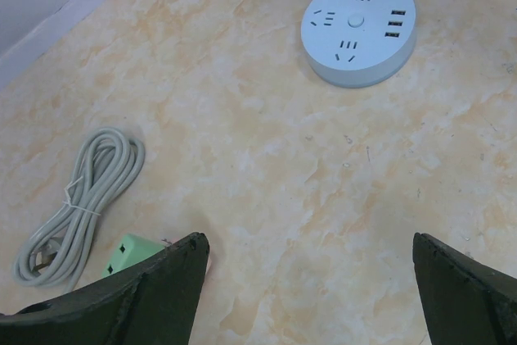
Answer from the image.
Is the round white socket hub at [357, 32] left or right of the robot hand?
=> right
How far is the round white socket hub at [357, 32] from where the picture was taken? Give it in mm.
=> 325
